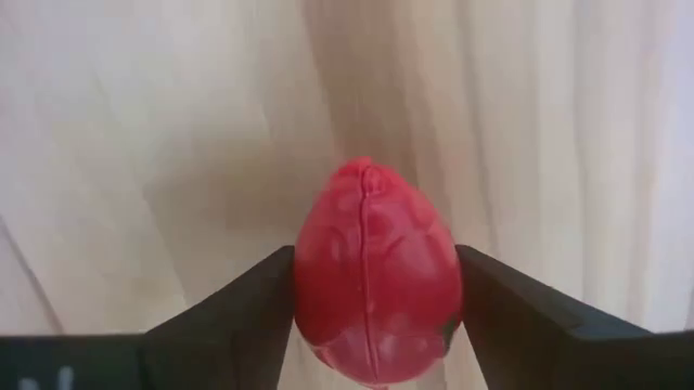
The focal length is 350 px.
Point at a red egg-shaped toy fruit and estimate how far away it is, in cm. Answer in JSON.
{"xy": [380, 277], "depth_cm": 8.1}
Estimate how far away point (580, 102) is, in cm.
12.9
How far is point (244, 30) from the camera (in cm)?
11.1
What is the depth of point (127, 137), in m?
0.117
